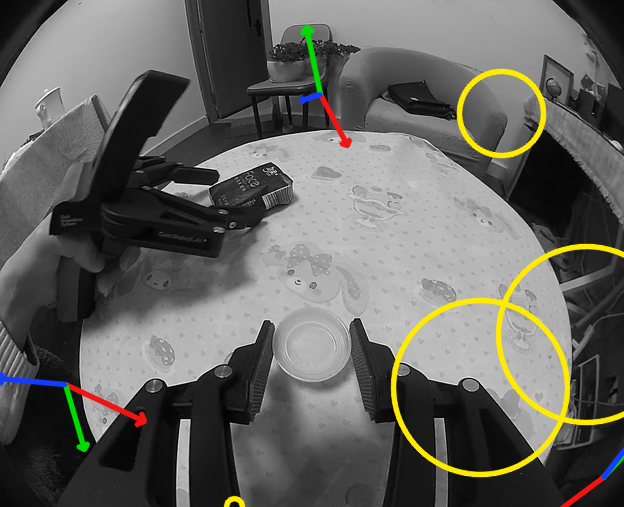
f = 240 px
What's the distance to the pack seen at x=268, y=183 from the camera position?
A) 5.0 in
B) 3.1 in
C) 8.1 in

C

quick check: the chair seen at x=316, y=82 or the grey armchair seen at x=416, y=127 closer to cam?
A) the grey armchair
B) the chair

A

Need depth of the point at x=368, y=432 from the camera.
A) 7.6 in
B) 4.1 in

B

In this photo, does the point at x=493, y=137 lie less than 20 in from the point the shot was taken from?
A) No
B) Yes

A

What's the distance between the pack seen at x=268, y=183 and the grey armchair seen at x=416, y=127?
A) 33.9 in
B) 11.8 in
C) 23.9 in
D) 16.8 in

A

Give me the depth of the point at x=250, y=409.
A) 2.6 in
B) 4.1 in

A

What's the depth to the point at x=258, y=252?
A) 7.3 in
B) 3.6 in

A

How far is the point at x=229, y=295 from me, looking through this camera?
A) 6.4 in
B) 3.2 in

A

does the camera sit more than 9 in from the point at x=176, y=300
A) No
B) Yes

A

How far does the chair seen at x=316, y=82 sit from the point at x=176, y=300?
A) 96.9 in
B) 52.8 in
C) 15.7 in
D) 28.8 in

B

